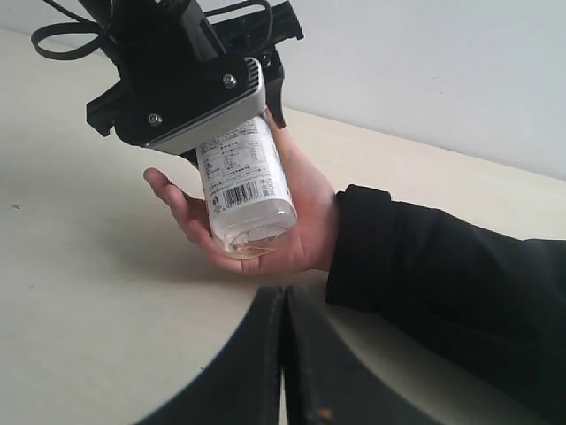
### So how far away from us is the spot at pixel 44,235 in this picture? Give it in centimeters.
37.5 cm from the camera.

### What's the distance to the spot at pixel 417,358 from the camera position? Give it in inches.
I'd say 13.3 in.

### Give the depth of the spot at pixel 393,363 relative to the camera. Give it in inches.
The depth is 13.0 in.

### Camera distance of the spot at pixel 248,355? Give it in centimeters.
Roughly 8.1 cm.

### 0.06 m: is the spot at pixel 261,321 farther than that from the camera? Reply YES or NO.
YES.

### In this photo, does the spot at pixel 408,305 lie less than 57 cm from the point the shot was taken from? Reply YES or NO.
YES.

